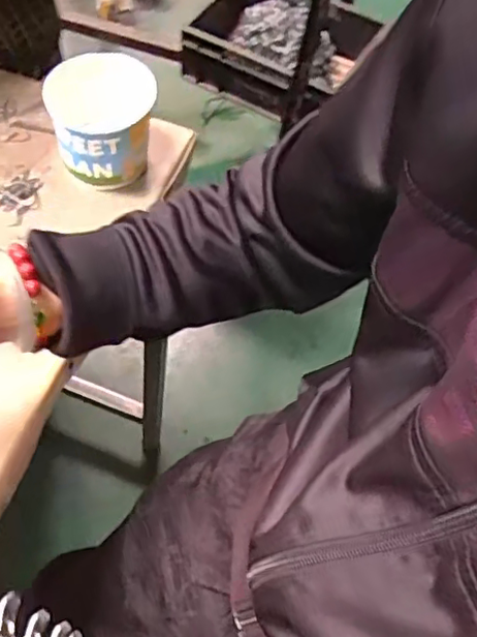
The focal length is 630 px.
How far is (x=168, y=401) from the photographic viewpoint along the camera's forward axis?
1.225 m

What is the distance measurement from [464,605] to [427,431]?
6.6cm

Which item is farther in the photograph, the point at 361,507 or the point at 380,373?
the point at 380,373

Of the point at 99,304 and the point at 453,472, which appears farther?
the point at 99,304

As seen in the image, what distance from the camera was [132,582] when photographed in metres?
0.573

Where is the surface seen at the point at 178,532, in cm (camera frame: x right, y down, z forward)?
(-5.0, 17.6, 50.1)

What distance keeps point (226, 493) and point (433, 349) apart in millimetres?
224

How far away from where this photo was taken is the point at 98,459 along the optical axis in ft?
3.836

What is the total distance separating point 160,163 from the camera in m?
0.616

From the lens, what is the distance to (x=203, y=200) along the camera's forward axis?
40.7 cm

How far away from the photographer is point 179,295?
40.8 cm

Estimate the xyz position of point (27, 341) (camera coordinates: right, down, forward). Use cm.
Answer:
(-13.1, 1.5, 37.7)

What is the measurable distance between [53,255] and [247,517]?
8.71 inches

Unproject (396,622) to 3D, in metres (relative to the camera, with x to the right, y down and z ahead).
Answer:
(0.062, 0.121, 0.250)

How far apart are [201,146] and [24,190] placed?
120.7 centimetres

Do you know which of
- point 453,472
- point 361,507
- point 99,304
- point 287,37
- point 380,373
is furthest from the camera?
point 287,37

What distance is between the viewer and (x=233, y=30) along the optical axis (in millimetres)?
1366

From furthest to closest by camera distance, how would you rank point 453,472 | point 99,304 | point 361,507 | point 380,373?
point 99,304, point 380,373, point 361,507, point 453,472

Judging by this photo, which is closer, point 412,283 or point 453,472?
point 453,472

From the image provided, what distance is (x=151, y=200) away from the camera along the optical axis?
588 millimetres

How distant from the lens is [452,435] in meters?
0.250

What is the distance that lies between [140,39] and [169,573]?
130.4 centimetres

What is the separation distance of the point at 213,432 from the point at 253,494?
854 mm
